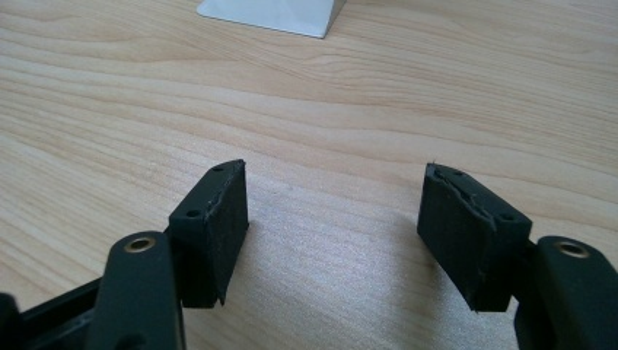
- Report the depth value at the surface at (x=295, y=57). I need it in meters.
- Roughly 0.166 meters.
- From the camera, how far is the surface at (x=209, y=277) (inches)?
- About 2.6 inches.
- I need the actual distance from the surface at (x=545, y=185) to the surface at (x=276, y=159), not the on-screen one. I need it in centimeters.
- It's about 10.3 centimeters.
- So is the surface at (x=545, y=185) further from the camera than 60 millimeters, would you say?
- yes
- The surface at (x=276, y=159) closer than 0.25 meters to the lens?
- yes
